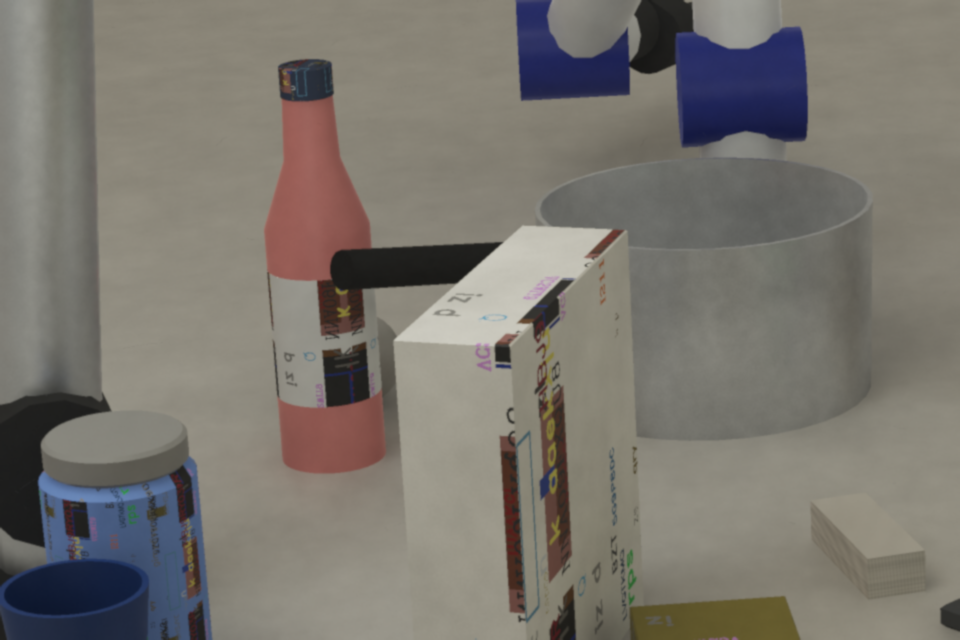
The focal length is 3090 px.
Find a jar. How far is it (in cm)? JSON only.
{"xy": [131, 509], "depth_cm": 142.2}
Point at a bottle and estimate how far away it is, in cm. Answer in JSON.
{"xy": [307, 297], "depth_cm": 172.7}
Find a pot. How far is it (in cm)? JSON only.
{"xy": [713, 306], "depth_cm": 174.8}
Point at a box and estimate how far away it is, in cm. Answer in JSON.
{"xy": [524, 445], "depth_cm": 135.5}
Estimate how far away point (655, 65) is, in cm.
235.8
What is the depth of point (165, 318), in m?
2.056
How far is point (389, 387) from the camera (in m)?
1.854
